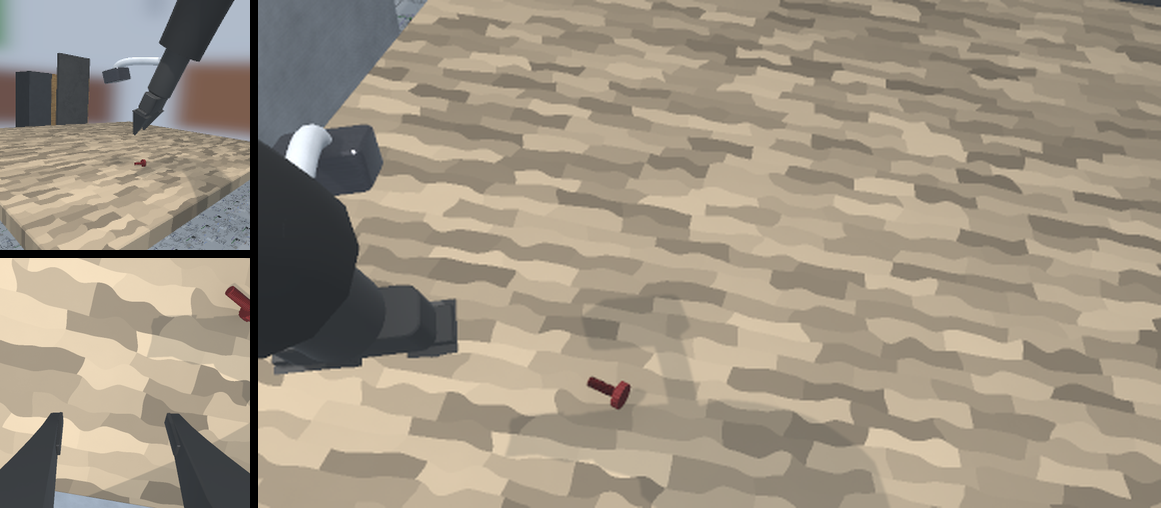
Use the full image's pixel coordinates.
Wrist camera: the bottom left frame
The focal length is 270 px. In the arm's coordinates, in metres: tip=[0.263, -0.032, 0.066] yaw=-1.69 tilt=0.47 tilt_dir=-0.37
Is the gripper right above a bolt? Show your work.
Bolt: at (246, 304)
Where the gripper would land: (83, 360)
Gap right in the picture: about 0.121 m
Gap up in the picture: about 0.043 m
Picture right, in the arm's axes = (cos(yaw), sin(yaw)) = (cos(-1.69), sin(-1.69)) = (-0.119, -0.993)
Picture up, in the arm's axes = (-sin(yaw), cos(yaw)) = (0.993, -0.119)
Move = gap right * picture right + gap up * picture up = 0.121 * (-0.119, -0.993) + 0.043 * (0.993, -0.119) = (0.028, -0.125) m
New position = tip + move = (0.263, -0.032) + (0.028, -0.125) = (0.291, -0.157) m
Length of the move = sqrt(0.028^2 + (-0.125)^2) = 0.128 m
Lined up (within 0.02 m)? 0.128 >= 0.02, so no
